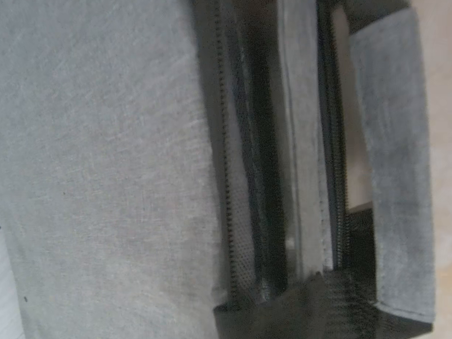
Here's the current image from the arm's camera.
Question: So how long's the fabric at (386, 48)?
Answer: Somewhere around 10.6 centimeters.

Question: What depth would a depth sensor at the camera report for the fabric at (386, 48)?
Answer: The fabric at (386, 48) sits about 8.4 centimeters away.

